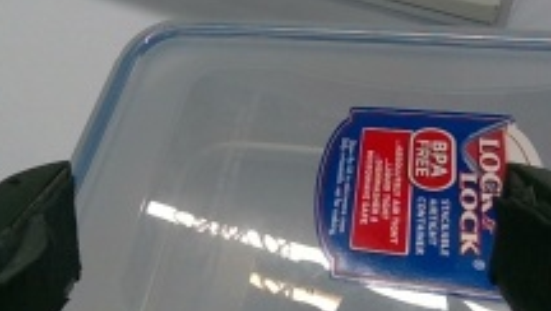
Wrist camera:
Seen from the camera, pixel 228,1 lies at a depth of 299 millimetres.
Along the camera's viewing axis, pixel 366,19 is 279 millimetres out.
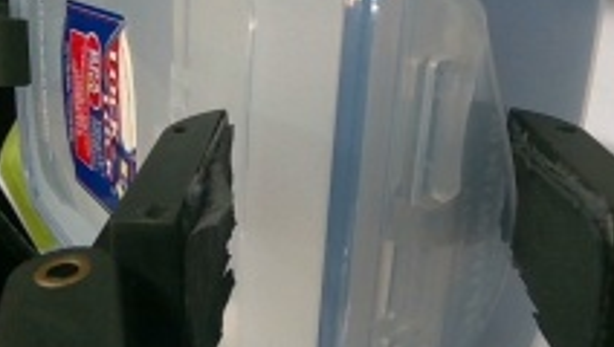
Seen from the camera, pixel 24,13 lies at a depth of 238 millimetres.
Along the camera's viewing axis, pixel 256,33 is 95 millimetres out.
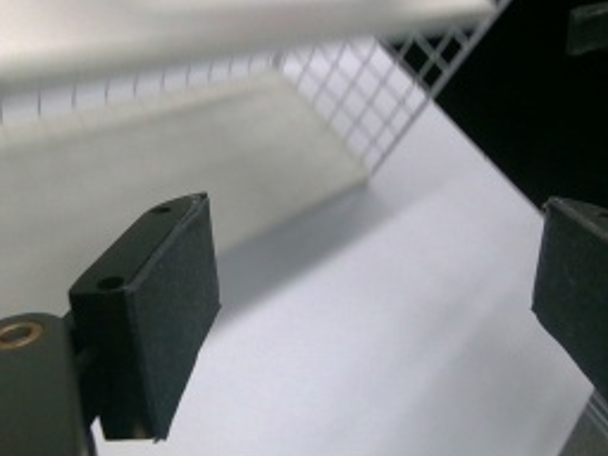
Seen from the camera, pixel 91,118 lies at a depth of 400 millimetres.
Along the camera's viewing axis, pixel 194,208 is 99 millimetres out.
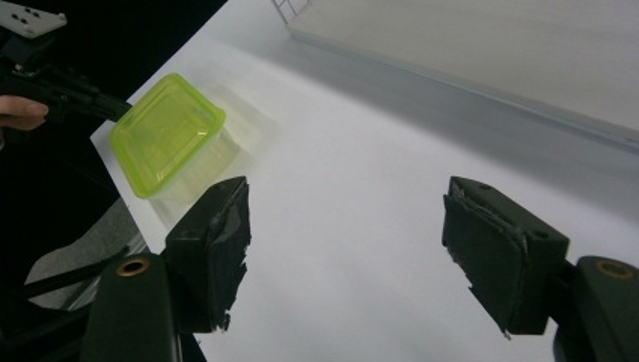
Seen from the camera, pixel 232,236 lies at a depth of 82 millimetres.
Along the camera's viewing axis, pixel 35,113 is 337 millimetres out.
